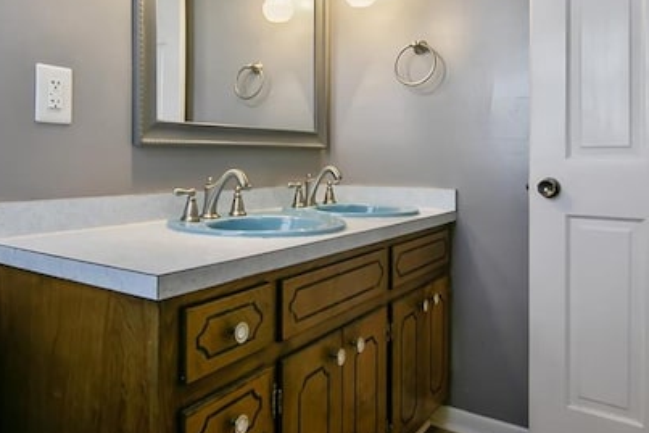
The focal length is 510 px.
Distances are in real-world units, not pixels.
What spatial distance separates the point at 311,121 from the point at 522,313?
100 cm

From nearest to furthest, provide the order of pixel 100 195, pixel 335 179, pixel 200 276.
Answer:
pixel 200 276
pixel 100 195
pixel 335 179

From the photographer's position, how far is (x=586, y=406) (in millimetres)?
1651

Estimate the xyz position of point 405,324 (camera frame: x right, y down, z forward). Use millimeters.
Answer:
(228, 311, 1570)

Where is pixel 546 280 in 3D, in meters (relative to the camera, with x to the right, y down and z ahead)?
(0.67, 0.19, 1.66)

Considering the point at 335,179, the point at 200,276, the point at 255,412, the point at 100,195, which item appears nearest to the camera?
the point at 200,276

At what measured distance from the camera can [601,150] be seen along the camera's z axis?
1.54m

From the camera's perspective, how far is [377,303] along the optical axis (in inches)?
55.7

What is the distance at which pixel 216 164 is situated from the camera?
1585 millimetres

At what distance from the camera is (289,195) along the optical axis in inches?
74.1

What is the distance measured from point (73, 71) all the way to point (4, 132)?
8.5 inches

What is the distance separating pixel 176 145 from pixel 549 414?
1387 mm

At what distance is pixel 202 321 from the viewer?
856 mm

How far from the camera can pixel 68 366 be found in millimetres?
917

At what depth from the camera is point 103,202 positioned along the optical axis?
124 cm

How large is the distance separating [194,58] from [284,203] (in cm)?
63

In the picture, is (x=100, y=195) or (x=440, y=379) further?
(x=440, y=379)

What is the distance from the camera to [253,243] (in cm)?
105

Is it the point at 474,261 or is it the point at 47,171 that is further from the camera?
the point at 474,261

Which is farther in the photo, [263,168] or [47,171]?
[263,168]

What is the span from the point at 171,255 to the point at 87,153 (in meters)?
0.46

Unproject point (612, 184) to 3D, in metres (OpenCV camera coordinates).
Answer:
(0.81, -0.10, 1.53)

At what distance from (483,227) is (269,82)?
2.93 feet
